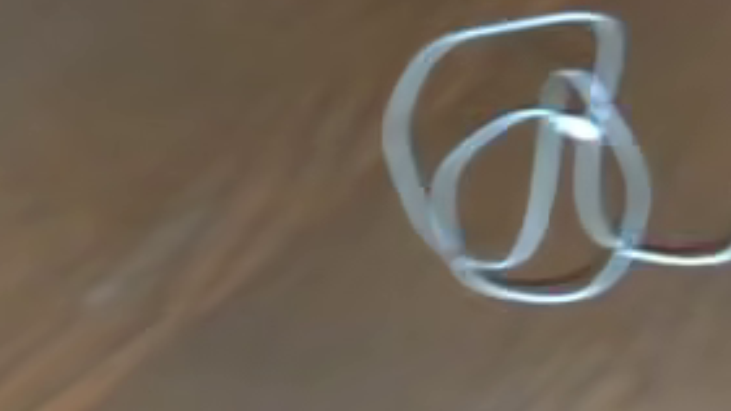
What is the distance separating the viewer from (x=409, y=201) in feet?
1.46

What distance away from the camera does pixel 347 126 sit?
45.5cm

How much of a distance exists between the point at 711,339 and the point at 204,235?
26.6 centimetres

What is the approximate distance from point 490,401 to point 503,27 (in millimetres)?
196

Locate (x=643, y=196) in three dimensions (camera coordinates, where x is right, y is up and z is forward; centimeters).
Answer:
(14.1, 0.4, 43.6)

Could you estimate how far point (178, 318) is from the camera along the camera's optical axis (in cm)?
44.6

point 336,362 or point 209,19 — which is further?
point 209,19

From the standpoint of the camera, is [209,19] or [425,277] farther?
[209,19]

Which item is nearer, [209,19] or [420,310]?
[420,310]

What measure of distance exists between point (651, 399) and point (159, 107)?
30.0 centimetres

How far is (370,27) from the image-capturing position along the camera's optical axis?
0.46 meters

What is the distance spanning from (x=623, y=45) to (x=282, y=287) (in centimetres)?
21.7

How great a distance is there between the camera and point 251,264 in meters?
0.45

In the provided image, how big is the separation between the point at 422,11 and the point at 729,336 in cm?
22.9

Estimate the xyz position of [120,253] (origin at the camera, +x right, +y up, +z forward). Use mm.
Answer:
(-133, -27, 454)

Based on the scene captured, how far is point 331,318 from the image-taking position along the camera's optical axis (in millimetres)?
439

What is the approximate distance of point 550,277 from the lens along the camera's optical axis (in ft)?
1.42

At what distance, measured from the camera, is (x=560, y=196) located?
44.0 cm

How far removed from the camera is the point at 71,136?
0.47 meters

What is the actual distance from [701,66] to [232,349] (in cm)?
28.3

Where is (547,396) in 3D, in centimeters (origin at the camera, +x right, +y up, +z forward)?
(9.2, -9.7, 42.4)
